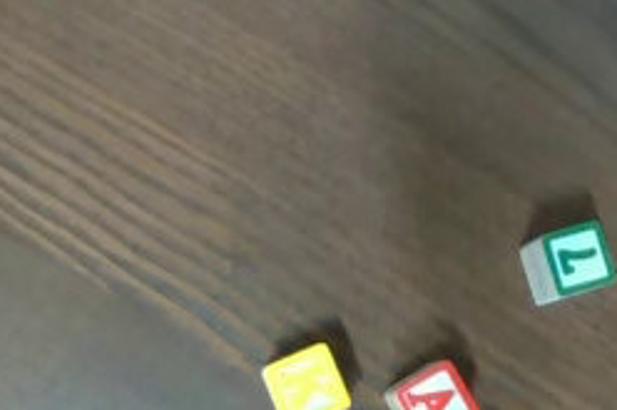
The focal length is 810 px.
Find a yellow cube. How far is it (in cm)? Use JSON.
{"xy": [304, 383], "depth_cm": 34.8}
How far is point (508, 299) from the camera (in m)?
0.40
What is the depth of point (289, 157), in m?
0.39
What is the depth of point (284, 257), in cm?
38.3
